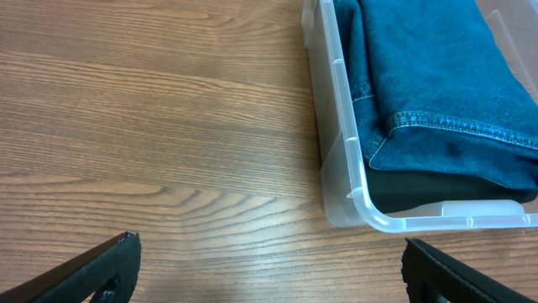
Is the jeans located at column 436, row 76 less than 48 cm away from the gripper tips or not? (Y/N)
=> Y
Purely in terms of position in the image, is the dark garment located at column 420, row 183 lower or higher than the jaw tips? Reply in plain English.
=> The dark garment located at column 420, row 183 is higher in the image.
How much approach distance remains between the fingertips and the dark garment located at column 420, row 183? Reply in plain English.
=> The dark garment located at column 420, row 183: 15.8 cm.
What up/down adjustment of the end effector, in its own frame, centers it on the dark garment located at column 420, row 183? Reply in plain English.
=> It's 7.4 cm down in the gripper's frame.
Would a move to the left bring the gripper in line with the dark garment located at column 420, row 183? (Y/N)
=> N
